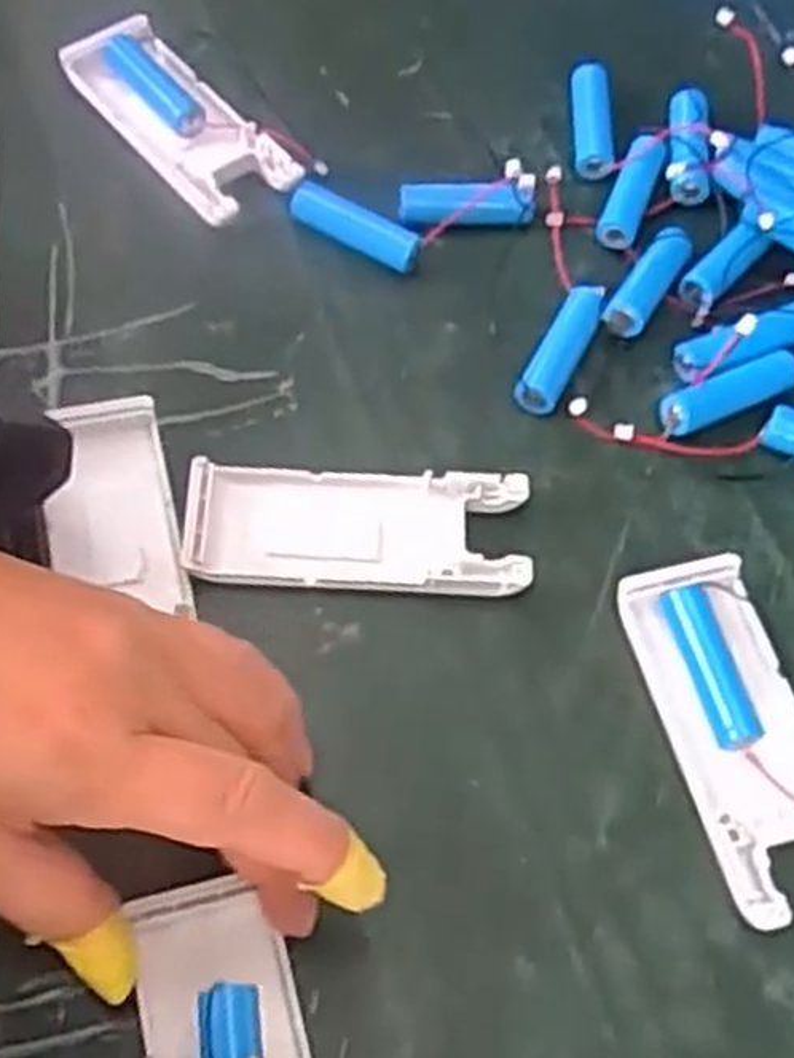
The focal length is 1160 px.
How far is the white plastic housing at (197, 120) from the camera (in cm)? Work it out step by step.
Edge pixels: (112, 24), (280, 191)
Physical size ≈ 9.0 cm
Apparent size = sqrt((280 - 112)^2 + (191 - 24)^2) = 237 px
Depth = focal length * physical size / apparent size = 1160 * 9.0 / 237 = 44.1 cm
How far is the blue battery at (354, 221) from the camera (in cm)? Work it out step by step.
Edge pixels: (290, 193), (416, 256)
Physical size ≈ 5.1 cm
Apparent size = sqrt((416 - 290)^2 + (256 - 193)^2) = 141 px
Depth = focal length * physical size / apparent size = 1160 * 5.1 / 141 = 42.0 cm
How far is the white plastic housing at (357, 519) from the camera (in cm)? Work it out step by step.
Edge pixels: (181, 542), (533, 561)
Physical size ≈ 11.0 cm
Apparent size = sqrt((533 - 181)^2 + (561 - 542)^2) = 353 px
Depth = focal length * physical size / apparent size = 1160 * 11.0 / 353 = 36.1 cm
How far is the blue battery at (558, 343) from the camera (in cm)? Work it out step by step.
Edge pixels: (594, 285), (527, 412)
Physical size ≈ 5.0 cm
Apparent size = sqrt((594 - 527)^2 + (412 - 285)^2) = 144 px
Depth = focal length * physical size / apparent size = 1160 * 5.0 / 144 = 40.3 cm
